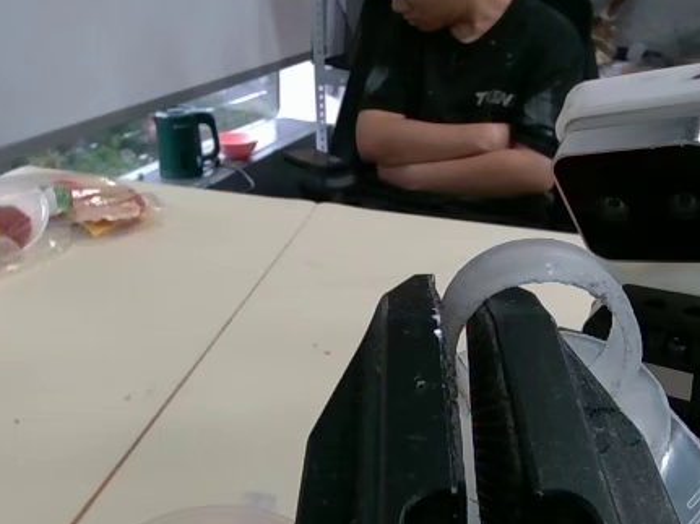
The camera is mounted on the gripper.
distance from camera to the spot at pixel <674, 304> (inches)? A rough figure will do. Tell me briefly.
6in from the camera.
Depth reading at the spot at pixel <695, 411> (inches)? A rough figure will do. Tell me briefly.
Somewhere near 6in.
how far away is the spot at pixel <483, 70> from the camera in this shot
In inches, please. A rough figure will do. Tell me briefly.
Roughly 45in from the viewpoint.
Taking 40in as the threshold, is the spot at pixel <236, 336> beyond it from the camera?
No
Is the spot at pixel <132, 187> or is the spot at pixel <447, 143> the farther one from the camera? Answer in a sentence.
The spot at pixel <447, 143> is deeper.
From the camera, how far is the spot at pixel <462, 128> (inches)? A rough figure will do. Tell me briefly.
44in from the camera.
